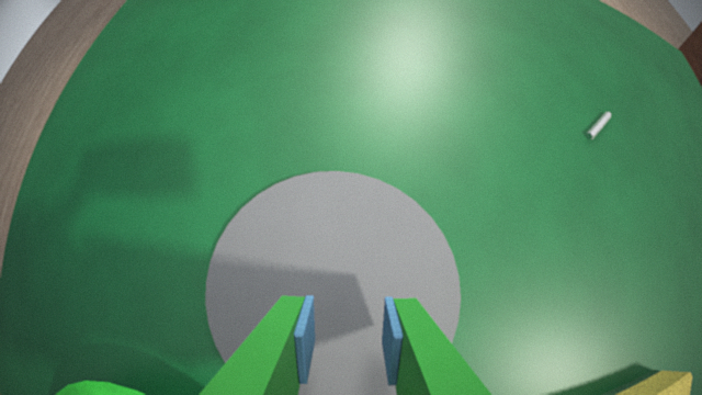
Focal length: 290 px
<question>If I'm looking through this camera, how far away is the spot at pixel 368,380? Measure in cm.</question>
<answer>Maybe 9.2 centimetres.</answer>
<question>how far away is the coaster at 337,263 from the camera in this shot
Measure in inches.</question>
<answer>That's 4.2 inches.</answer>
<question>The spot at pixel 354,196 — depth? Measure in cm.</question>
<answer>About 11.7 centimetres from the camera.</answer>
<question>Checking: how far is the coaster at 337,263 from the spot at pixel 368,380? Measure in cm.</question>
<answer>Somewhere around 4.6 centimetres.</answer>
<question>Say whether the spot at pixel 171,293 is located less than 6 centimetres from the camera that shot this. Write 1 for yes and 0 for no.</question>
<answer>0</answer>
